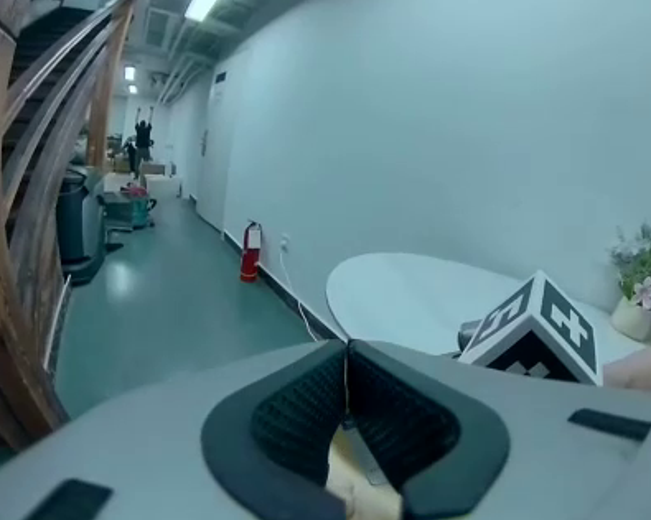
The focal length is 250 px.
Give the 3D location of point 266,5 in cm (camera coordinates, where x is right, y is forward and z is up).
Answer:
(-67.8, 174.9, 256.9)

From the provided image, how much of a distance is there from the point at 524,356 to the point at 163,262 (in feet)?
7.970

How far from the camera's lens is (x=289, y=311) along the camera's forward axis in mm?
1740

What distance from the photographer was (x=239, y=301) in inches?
68.72

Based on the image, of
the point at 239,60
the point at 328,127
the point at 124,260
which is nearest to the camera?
the point at 328,127

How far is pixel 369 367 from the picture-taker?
0.094 meters

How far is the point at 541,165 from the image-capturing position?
0.570m

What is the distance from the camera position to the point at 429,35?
0.734 m

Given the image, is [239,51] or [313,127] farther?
[239,51]

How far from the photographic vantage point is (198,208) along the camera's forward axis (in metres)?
3.340

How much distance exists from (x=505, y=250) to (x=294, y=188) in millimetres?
1264

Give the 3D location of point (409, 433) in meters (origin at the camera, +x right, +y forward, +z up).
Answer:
(0.026, 0.072, -0.057)

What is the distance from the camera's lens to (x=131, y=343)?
116.1 cm

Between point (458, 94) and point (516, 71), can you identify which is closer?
point (516, 71)

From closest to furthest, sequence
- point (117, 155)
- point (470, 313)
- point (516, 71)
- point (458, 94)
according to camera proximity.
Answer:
point (470, 313)
point (516, 71)
point (458, 94)
point (117, 155)

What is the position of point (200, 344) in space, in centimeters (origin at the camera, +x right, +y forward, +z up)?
(-67.9, 130.1, -47.6)

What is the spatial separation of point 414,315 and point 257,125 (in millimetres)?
2077

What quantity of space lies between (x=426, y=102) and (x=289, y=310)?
4.927ft

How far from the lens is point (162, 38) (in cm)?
246.7

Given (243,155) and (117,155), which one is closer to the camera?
(243,155)

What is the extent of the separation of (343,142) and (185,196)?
4315 millimetres

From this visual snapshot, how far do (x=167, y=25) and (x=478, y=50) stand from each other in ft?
11.969

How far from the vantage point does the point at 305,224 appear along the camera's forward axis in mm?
1526
